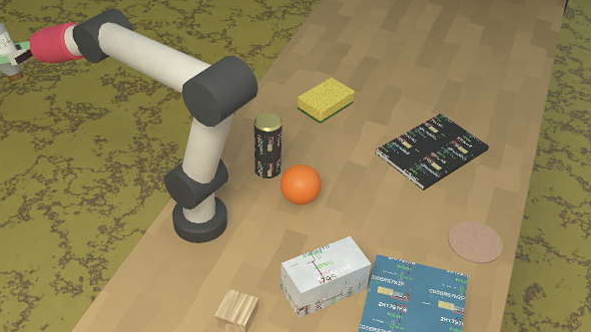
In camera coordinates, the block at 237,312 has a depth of 1.1 meters.
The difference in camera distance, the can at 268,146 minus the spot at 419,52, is -0.4 meters.
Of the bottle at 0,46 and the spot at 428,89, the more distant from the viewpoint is the spot at 428,89.
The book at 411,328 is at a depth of 1.1 meters.
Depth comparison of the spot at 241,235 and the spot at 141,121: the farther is the spot at 141,121.
